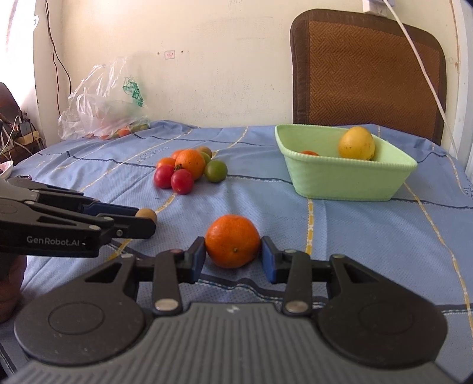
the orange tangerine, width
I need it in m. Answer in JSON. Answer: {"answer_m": 0.035}
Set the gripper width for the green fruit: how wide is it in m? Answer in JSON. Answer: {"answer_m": 0.028}
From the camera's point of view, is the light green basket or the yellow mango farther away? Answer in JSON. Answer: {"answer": "yellow mango"}
